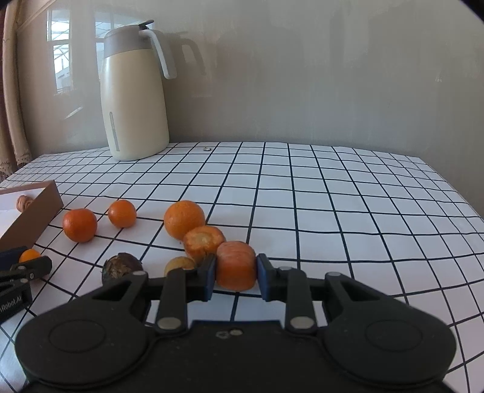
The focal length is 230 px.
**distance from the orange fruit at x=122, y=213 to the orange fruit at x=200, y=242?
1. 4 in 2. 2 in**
1.

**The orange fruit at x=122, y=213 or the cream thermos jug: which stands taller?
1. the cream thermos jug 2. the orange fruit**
1.

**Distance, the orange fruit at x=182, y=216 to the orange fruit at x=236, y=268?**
4 in

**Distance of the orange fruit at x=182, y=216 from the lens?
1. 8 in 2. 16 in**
1.

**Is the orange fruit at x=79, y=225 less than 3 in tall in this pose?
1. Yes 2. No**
1.

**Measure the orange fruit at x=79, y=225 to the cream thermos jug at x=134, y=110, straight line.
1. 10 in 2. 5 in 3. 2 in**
1.

